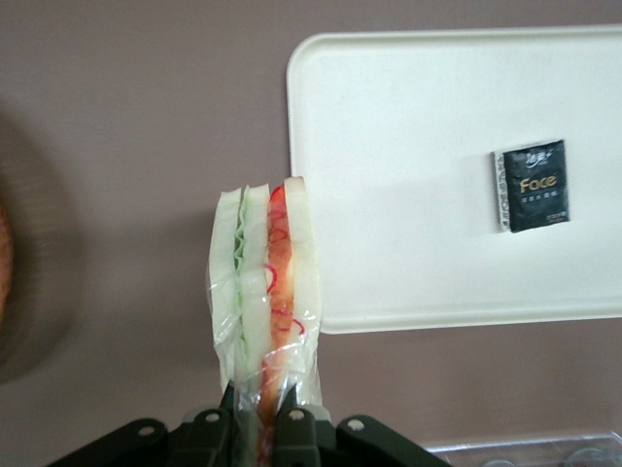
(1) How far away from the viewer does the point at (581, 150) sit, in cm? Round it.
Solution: 35 centimetres.
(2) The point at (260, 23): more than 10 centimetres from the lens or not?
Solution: Yes.
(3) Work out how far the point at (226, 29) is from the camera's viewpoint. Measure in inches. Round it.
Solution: 12 inches.
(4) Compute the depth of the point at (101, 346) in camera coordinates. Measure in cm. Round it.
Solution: 37 centimetres.
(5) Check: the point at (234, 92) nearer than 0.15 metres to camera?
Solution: No.
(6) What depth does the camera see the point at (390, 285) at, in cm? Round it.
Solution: 37 centimetres.
